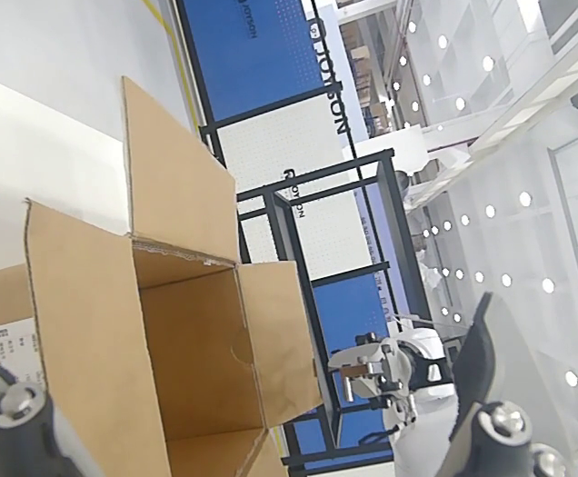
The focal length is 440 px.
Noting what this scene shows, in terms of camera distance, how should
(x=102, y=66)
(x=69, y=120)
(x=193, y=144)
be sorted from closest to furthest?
(x=193, y=144) < (x=69, y=120) < (x=102, y=66)

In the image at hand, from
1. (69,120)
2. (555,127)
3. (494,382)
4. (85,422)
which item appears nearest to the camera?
(494,382)

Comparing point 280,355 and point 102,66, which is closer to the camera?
point 280,355

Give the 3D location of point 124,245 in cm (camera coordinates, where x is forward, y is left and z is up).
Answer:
(28.3, 10.8, -0.5)

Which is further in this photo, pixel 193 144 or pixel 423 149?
pixel 423 149

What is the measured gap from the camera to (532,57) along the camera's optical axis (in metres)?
4.728

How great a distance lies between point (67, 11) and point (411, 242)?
5.696 feet

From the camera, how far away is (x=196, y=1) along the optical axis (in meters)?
3.461

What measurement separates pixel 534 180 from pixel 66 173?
19.516 ft

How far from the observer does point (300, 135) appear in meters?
3.403

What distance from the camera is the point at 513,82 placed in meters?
4.962

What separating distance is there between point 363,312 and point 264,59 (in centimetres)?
205.4

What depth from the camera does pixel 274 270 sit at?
641 mm

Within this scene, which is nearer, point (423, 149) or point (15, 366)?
point (15, 366)

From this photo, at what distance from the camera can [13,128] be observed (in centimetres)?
43.8

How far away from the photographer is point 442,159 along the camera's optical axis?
593.8 cm

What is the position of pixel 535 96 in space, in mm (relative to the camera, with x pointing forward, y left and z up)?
(4639, -2532, 1453)

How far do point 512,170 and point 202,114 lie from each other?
425.2cm

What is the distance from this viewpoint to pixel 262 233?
3367mm

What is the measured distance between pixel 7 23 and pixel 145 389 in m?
1.664

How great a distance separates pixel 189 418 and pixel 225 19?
3.459 m

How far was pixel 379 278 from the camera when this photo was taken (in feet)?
10.883

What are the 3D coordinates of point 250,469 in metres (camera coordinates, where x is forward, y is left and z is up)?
(0.429, 0.040, -0.239)
